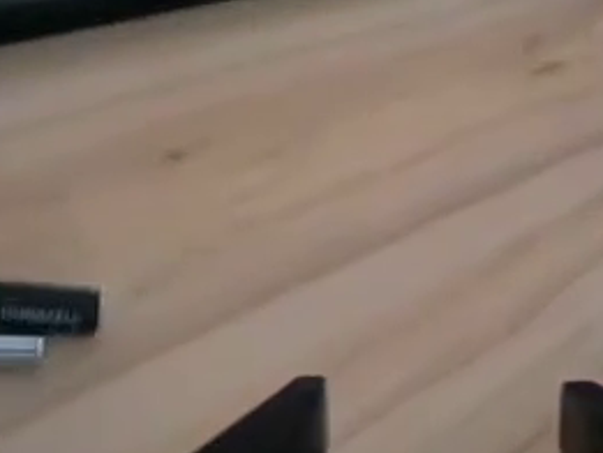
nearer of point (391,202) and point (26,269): point (26,269)
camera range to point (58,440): 218 millimeters
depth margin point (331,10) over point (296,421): 270 millimeters
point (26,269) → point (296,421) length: 178 millimeters
